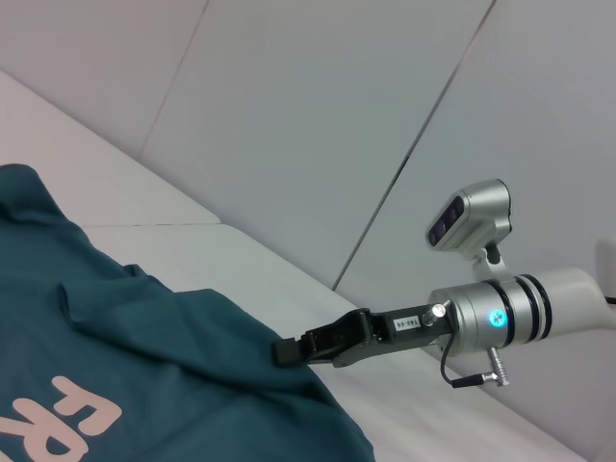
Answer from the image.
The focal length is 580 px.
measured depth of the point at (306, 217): 84.5 centimeters.
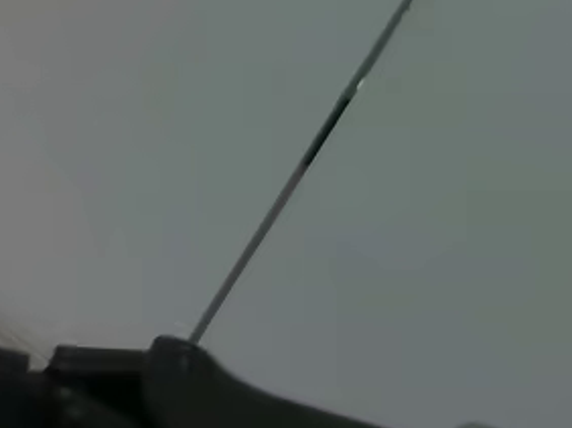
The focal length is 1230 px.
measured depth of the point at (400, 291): 63.8 centimeters.
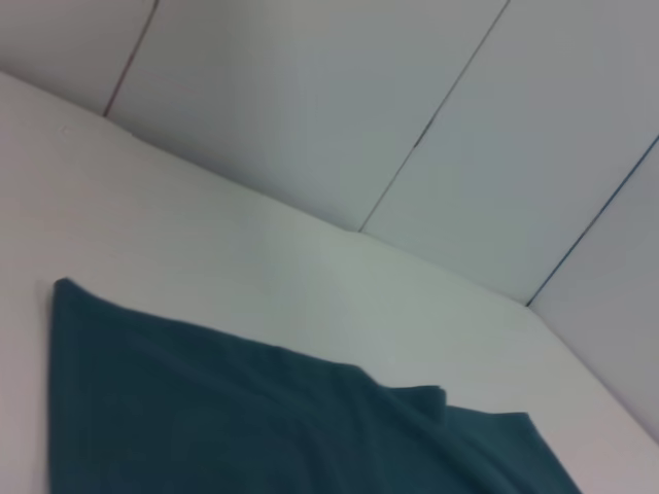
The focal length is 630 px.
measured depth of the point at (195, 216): 66.9 centimeters.
